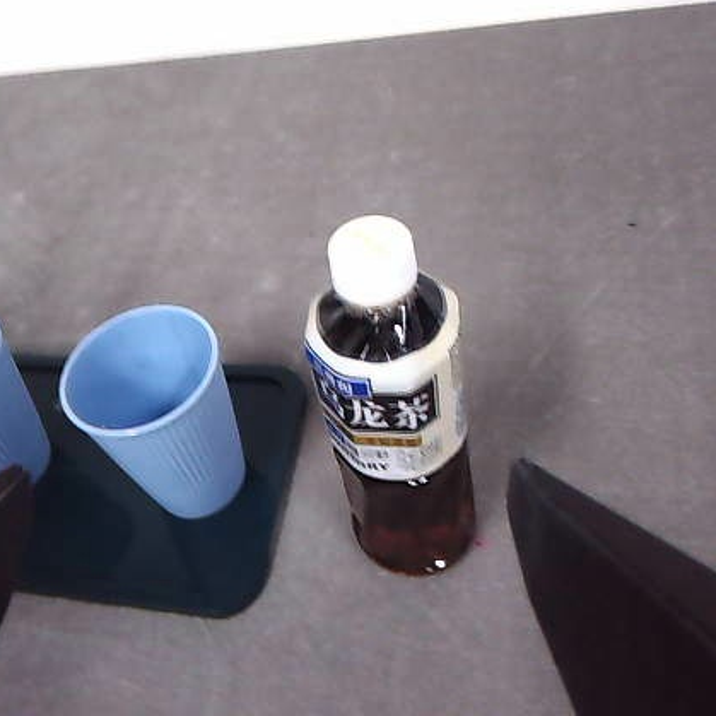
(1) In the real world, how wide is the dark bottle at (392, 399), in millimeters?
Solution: I'd estimate 56mm.
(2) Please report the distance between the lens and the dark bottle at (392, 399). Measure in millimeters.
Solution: About 286mm from the camera.
